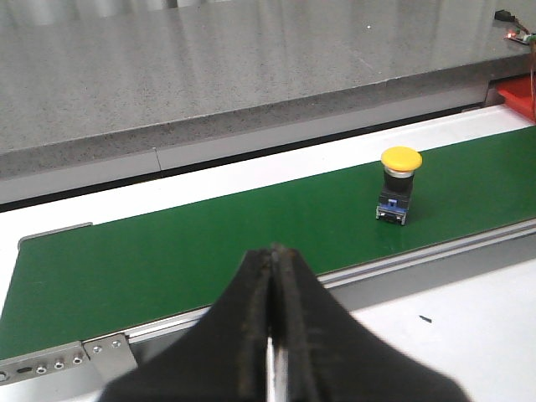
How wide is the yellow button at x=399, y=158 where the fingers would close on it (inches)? 1.5 inches
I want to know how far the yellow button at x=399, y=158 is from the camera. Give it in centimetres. 40.1 centimetres
